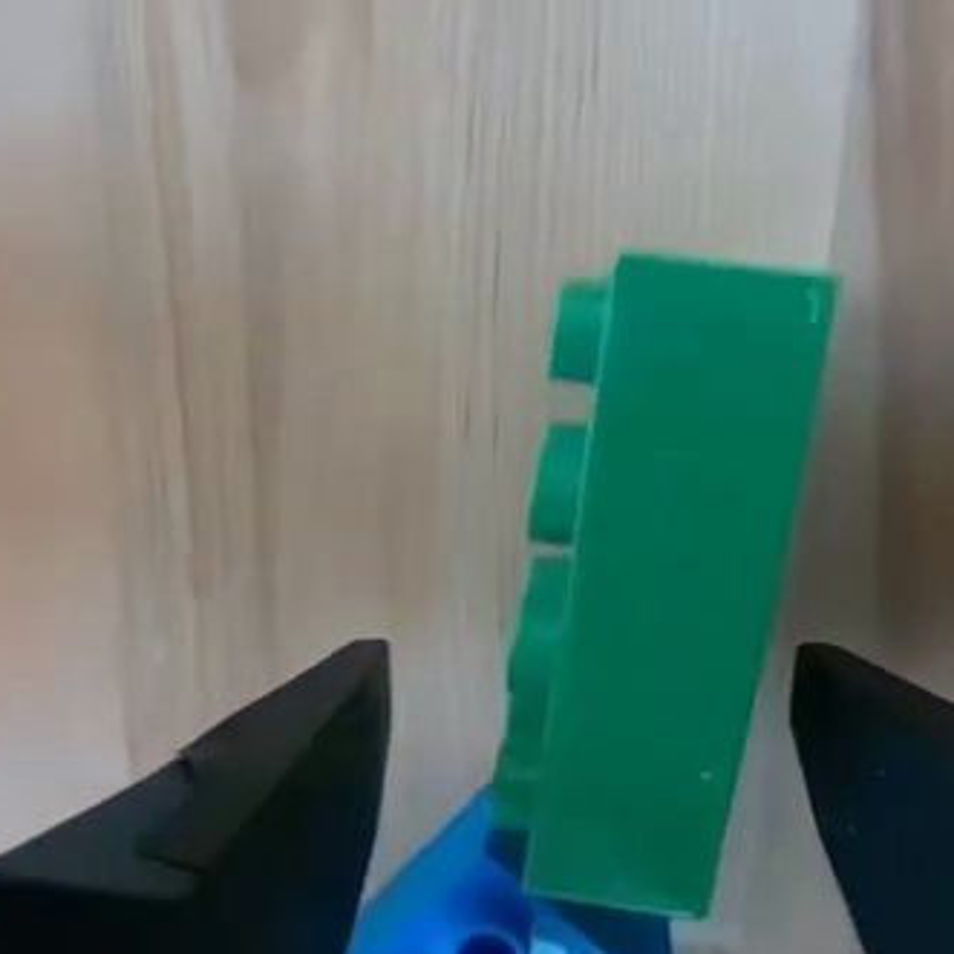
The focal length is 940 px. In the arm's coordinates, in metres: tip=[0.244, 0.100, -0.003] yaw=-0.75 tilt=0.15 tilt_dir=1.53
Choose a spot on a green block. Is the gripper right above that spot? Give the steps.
Green block: at (667, 577)
Spot straight below the gripper: (609, 689)
Error right in the picture: about 0.005 m
Error up in the picture: about 0.020 m
Picture right, in the arm's axes = (cos(yaw), sin(yaw)) = (cos(-0.75), sin(-0.75)) = (0.732, -0.682)
Picture up, in the arm's axes = (-sin(yaw), cos(yaw)) = (0.682, 0.732)
Move = error right * picture right + error up * picture up = 0.005 * (0.732, -0.682) + 0.020 * (0.682, 0.732) = (0.017, 0.011) m
Goal = tip + move = (0.244, 0.100) + (0.017, 0.011) = (0.261, 0.111) m
Length of the move = sqrt(0.017^2 + 0.011^2) = 0.02025 m
Lined up (within 0.02 m)? 0.02025 >= 0.02, so no
